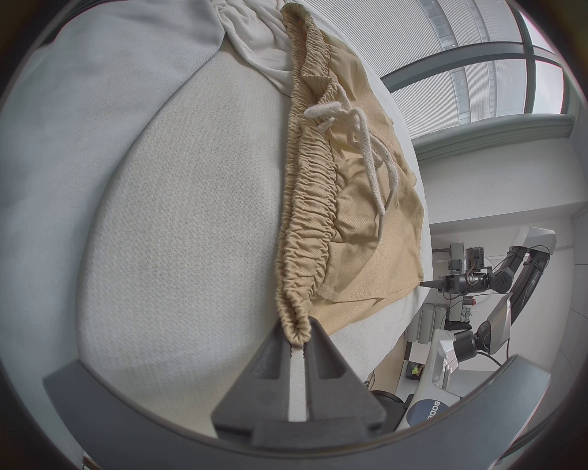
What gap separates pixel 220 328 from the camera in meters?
0.063

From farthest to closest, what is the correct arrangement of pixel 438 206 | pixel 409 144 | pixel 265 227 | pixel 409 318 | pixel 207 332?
pixel 438 206 > pixel 409 144 > pixel 409 318 > pixel 265 227 > pixel 207 332

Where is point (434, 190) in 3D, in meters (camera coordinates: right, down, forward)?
(1.675, -0.525, 1.454)

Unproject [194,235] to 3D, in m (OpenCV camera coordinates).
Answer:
(-0.042, 0.000, 0.061)

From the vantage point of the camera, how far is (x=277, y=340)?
6.2 centimetres

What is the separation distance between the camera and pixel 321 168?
0.096 metres

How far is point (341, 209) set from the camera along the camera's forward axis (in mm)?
96

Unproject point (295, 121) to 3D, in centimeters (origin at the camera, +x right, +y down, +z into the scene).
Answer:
(0.2, -8.2, 10.0)

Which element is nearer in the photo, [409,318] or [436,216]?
[409,318]

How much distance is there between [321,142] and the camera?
0.331 feet

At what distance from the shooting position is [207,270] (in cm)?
6.3

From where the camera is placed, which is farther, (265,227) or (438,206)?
(438,206)

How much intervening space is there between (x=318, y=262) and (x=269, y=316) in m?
0.041

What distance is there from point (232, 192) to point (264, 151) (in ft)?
0.126

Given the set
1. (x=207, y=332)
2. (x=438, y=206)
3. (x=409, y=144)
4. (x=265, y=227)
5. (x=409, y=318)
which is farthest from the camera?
(x=438, y=206)

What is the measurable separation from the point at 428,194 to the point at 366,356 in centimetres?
213.6

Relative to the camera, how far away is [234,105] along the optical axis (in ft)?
0.266

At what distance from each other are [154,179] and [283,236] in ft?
0.222

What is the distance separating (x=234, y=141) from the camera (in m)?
0.080

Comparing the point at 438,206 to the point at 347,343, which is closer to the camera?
the point at 347,343

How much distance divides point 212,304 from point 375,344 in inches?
8.55

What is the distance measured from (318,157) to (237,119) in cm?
5.7

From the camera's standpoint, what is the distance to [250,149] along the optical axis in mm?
86
